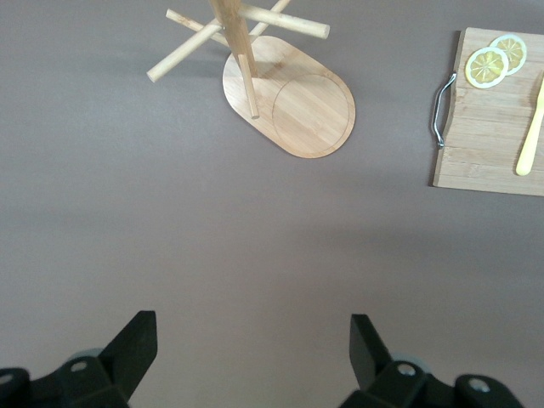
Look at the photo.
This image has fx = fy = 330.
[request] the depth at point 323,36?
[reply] 10 inches
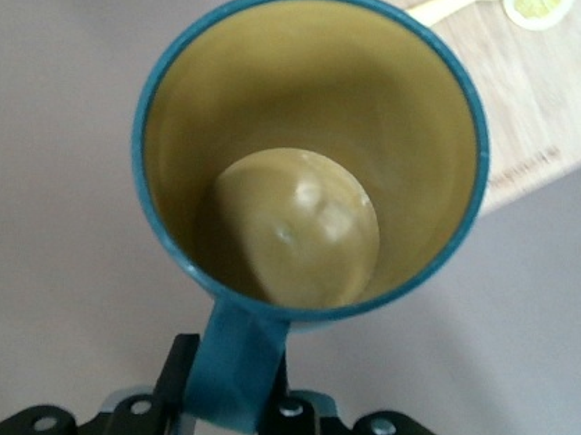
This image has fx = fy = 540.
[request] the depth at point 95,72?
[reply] 18 inches
